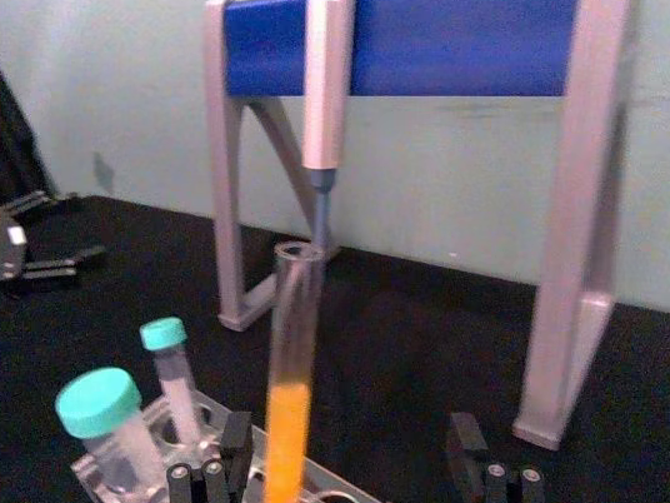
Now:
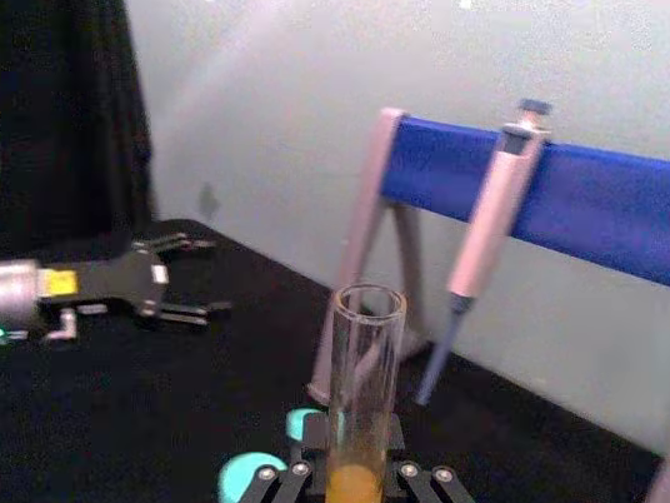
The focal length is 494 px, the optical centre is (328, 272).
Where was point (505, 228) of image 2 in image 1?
[341, 84]
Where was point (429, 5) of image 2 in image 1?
out of view
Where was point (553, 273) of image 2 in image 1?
[434, 139]
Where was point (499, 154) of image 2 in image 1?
[311, 1]
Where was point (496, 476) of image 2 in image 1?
[415, 351]
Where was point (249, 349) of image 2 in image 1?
[159, 300]
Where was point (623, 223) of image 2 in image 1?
[450, 44]
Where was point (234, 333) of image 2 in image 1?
[143, 288]
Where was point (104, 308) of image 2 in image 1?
out of view
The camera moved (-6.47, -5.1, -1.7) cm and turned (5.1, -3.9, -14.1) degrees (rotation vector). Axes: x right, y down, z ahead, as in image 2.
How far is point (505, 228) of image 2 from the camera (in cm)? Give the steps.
In image 1: (341, 84)
Lens distortion: small
Without the rotation = (341, 84) rotated by (-5.1, 3.9, 14.1) degrees = (413, 144)
Parallax in x = 413 - 505 = -92 px
Pixels from centre = 413 - 328 = 85 px
Depth = (focal length · move right - pixels from centre · move ahead) / parallax = (494 · (-6.47) - 85 · (-1.7)) / (-92) = (-3196.18 - (-144.5)) / (-92) = -3051.68 / (-92) = 33.2 cm
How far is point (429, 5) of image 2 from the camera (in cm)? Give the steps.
In image 1: out of view, so can't triangulate
Depth ≈ 47.7 cm
